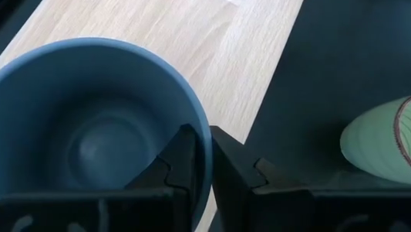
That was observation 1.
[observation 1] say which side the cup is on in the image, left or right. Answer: left
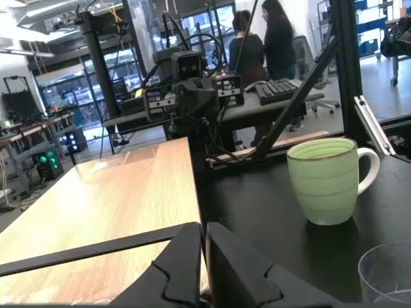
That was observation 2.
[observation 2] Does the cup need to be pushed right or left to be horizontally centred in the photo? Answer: left
